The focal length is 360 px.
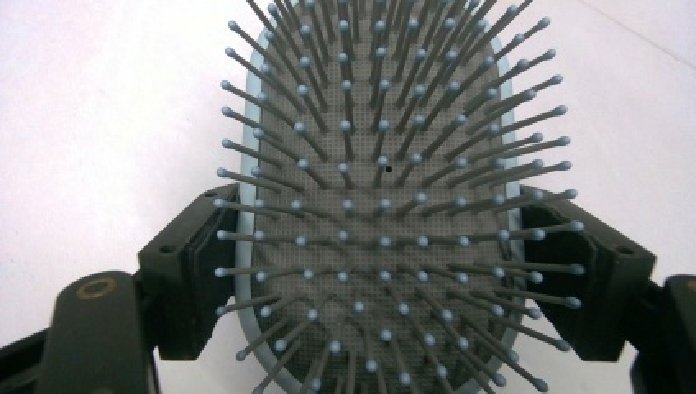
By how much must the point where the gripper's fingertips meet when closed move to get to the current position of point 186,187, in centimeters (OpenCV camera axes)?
(-7.4, -1.0, 3.3)

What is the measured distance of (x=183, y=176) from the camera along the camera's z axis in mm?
147

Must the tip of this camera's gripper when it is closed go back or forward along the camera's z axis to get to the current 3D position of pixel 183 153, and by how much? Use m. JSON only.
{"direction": "forward", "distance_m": 0.037}

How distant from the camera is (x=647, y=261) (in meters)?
0.063

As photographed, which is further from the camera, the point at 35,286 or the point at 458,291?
the point at 35,286

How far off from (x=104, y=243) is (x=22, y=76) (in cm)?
9.0

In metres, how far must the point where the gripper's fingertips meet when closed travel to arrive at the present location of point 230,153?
0.074

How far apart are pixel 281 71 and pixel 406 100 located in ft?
0.104

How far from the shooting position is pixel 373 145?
0.085 m

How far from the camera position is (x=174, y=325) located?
63 mm

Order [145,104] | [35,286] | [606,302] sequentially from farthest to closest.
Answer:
[145,104] > [35,286] > [606,302]

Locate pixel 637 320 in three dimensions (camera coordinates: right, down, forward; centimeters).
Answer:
(5.3, 2.3, 6.5)

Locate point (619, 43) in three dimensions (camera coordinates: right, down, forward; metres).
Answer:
(0.138, -0.078, 0.179)

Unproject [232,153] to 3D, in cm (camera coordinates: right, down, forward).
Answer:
(-4.9, -1.8, 15.1)

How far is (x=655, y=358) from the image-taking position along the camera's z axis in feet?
0.202

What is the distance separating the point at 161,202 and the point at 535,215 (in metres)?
0.133

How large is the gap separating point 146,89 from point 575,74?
0.201 metres

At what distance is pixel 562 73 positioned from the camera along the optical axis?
6.77 inches

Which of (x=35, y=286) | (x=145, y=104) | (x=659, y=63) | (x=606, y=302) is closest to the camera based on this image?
(x=606, y=302)

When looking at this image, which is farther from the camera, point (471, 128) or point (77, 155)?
point (77, 155)

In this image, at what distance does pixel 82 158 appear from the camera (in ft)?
0.482

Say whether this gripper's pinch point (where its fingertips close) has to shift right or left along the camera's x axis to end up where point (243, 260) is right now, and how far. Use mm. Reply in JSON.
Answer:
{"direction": "left", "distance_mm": 33}

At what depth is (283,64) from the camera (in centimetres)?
9.0

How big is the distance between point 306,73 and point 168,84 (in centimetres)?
10.4

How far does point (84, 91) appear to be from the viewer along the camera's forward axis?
157 mm

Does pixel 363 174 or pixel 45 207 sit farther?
pixel 45 207

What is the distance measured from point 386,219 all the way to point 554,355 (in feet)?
0.342
